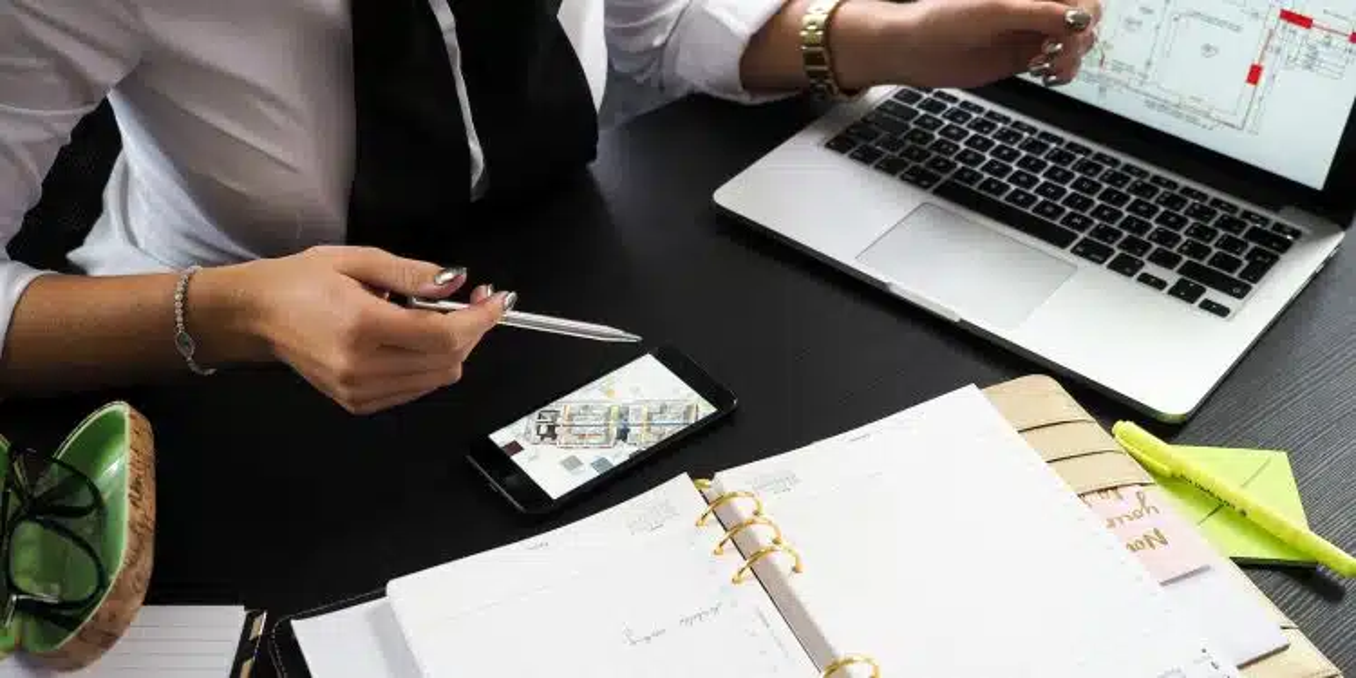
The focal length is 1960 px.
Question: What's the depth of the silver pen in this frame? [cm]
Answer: 96.9

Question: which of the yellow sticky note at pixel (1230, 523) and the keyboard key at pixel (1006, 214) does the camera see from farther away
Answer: keyboard key

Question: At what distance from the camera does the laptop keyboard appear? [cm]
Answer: 107.2

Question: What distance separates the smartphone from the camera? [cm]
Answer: 95.7

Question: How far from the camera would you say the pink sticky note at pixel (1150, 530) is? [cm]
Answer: 87.8

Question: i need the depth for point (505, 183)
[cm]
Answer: 110.2

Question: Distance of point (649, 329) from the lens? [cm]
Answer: 102.3

